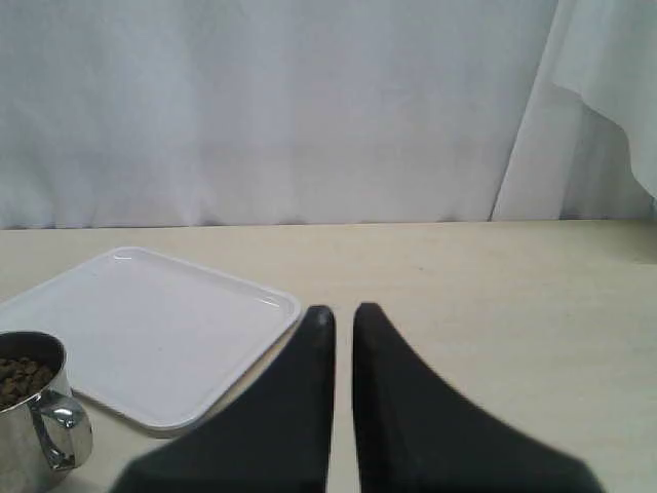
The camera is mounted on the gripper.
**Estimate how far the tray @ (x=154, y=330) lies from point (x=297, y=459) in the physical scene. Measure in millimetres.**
About 466 millimeters

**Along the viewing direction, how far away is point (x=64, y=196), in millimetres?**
About 674 millimeters

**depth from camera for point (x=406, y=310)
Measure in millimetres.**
About 531 millimeters

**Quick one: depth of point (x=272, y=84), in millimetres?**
About 629 millimeters

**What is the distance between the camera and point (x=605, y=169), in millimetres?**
About 725 millimeters

